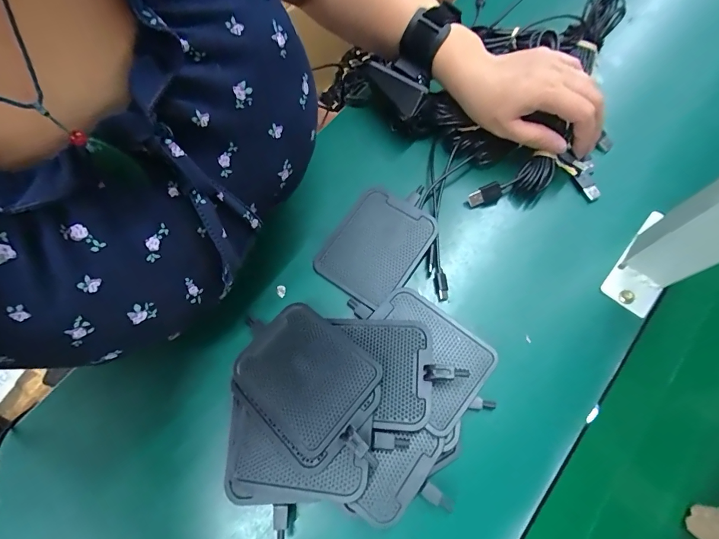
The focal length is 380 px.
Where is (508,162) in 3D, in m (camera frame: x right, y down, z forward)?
(0.145, -0.103, 0.369)

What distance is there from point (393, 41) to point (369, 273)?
216mm

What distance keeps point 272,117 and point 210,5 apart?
6.1 centimetres

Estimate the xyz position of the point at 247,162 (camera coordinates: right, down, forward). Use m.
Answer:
(-0.068, -0.065, 0.231)

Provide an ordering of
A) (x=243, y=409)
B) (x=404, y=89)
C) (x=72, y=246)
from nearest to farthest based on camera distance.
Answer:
(x=72, y=246)
(x=243, y=409)
(x=404, y=89)

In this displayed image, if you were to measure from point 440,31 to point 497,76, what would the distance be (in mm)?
63

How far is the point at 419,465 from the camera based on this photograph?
0.879 ft

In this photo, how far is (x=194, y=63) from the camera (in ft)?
0.62

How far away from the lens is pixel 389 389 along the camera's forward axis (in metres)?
0.28

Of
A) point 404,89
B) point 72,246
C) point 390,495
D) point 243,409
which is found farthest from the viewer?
point 404,89

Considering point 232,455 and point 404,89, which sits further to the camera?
point 404,89

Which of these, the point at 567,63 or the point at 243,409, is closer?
the point at 243,409

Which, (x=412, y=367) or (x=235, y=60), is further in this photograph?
(x=412, y=367)

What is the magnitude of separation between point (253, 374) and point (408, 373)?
0.391 ft

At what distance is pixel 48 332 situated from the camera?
0.18 metres

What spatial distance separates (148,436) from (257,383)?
0.399 ft

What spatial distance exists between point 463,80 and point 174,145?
258 mm

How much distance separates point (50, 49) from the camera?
14.9cm

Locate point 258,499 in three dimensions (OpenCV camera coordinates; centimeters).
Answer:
(-7.1, 16.2, 26.8)

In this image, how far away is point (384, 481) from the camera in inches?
10.45

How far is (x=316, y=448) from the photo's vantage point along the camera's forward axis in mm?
263

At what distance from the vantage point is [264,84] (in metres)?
0.22

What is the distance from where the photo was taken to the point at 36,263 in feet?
0.55
